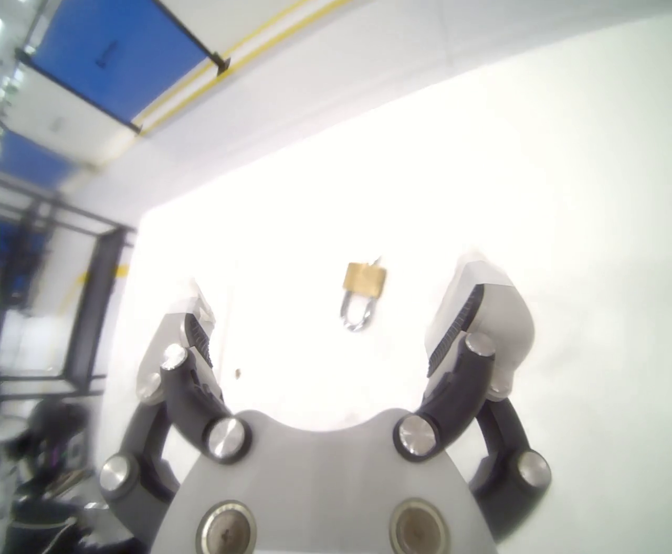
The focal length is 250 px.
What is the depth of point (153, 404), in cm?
7.6
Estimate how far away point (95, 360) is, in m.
1.026
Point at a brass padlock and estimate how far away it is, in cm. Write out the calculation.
Pixel: (365, 279)
Endpoints: (351, 330), (368, 264)
Apparent span = sqrt((368 - 351)**2 + (330 - 264)**2) = 68 px
Actual span ~ 7.8 cm
Distance from the camera = focal length * actual span / apparent span = 250 * 7.8 / 68 = 28.7 cm
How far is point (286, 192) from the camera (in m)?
0.389
